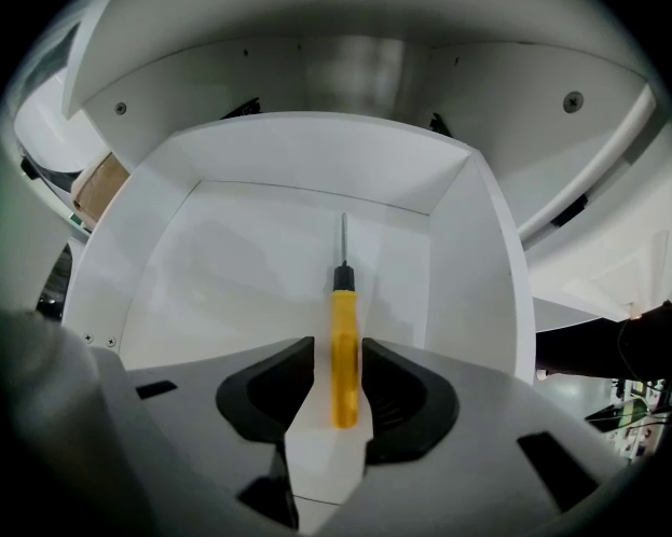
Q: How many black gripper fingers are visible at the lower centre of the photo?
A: Two gripper fingers.
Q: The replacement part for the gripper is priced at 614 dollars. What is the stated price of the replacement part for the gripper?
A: The replacement part is priced at 614 dollars.
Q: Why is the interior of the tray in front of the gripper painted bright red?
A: It is white, not red.
Q: Estimate the distance between the camera and the screwdriver seen at [341, 315]. No need to be exact.
A: 114 millimeters
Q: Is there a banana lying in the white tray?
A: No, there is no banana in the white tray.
